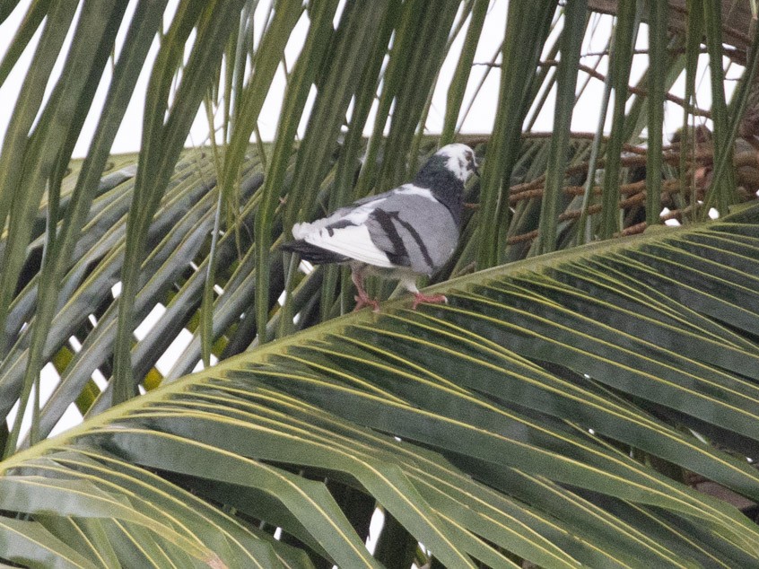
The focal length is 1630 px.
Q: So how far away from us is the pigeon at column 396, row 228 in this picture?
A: 2.26 m from the camera.
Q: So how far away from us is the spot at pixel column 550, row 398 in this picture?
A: 1.93 m from the camera.
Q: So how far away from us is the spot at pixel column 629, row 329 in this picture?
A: 2.10 m from the camera.
